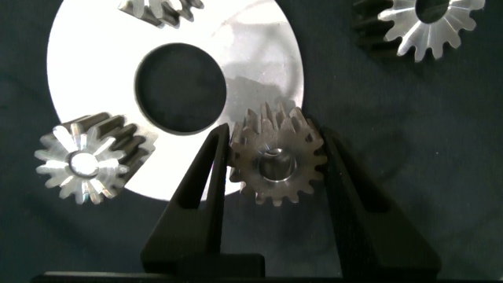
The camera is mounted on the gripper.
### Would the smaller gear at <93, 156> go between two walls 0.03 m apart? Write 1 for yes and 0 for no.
0

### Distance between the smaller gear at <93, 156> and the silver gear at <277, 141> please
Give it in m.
0.087

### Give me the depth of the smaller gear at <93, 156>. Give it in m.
0.120

